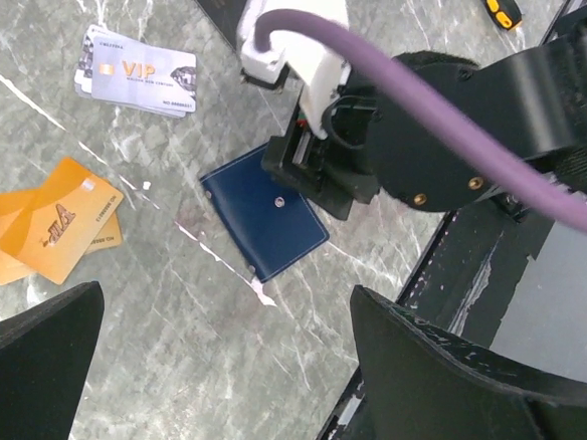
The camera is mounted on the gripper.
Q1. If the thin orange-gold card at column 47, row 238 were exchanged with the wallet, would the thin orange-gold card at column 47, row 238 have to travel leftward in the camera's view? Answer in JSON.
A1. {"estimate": "no"}

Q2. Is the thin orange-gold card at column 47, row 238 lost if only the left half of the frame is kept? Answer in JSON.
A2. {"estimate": "no"}

